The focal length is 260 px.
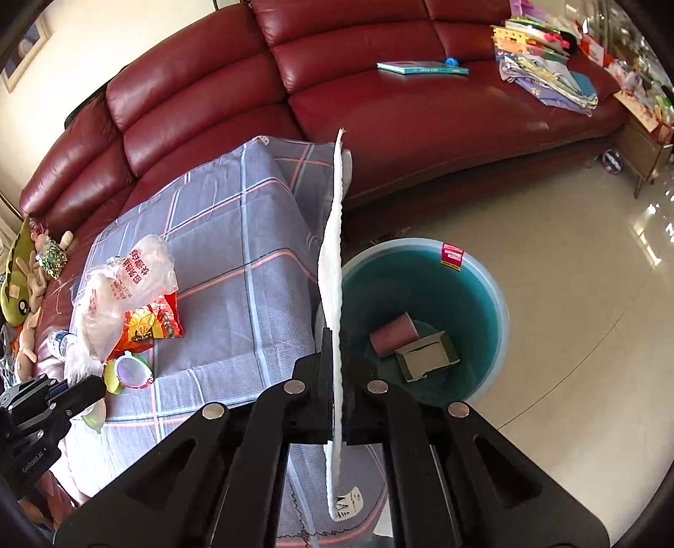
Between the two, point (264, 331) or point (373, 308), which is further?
point (373, 308)

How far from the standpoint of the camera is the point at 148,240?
0.170 meters

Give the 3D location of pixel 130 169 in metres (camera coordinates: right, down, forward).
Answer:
(-0.861, -0.436, 0.788)

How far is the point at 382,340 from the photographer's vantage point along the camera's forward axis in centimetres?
46.2

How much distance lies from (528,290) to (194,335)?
0.866 meters

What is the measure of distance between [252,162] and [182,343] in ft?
1.098

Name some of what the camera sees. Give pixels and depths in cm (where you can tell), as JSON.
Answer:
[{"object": "red sofa", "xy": [379, 106], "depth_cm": 57.1}, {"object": "white sheet", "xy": [333, 261]}, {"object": "green bin", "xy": [485, 295], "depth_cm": 28.9}]

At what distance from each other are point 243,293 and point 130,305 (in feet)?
0.486

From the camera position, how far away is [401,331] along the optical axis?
455 millimetres

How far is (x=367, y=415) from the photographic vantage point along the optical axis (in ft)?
0.242

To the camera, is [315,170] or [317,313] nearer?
[317,313]

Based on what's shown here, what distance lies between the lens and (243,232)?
1.115 feet

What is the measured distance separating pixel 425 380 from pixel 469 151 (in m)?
0.516

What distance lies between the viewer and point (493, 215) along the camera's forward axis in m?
0.803

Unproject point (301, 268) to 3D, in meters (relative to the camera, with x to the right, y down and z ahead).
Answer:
(-0.040, -0.004, 0.326)

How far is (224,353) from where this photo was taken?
25.4 cm

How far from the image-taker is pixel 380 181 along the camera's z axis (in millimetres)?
521

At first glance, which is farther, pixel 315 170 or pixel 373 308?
pixel 315 170
